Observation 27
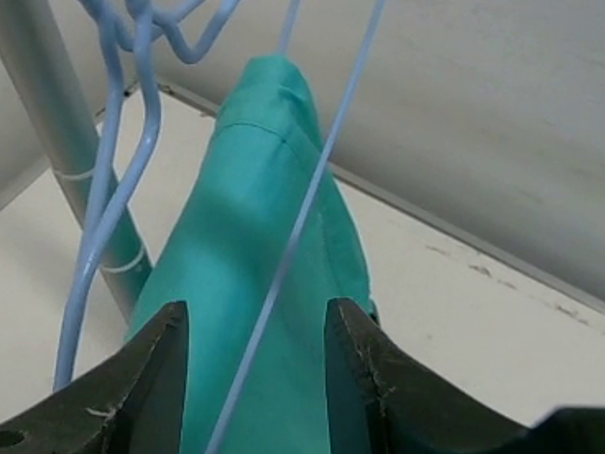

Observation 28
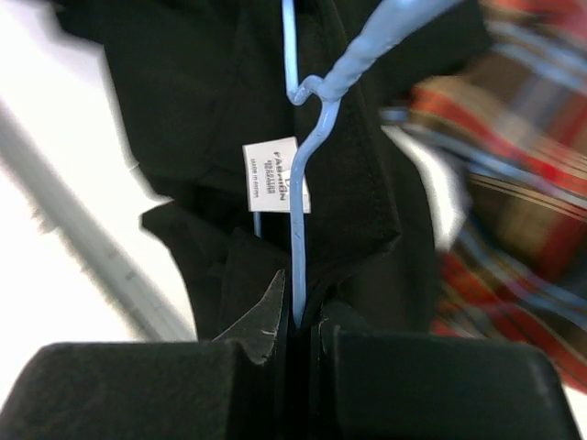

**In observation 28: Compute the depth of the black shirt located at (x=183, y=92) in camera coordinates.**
I'd say 8.5 in.

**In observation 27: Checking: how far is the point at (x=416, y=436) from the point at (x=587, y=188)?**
Roughly 20.0 in.

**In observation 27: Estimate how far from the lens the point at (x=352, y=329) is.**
4.8 in from the camera.

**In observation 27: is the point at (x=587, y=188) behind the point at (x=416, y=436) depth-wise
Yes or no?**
Yes

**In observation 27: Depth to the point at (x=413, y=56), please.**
21.4 in, roughly.

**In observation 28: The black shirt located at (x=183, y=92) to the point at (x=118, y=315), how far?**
Estimated: 7.9 in.

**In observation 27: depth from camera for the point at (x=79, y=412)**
That's 3.3 in.

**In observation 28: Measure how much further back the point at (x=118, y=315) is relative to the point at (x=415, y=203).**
I'd say 1.8 in.

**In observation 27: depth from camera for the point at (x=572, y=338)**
Depth: 21.0 in.

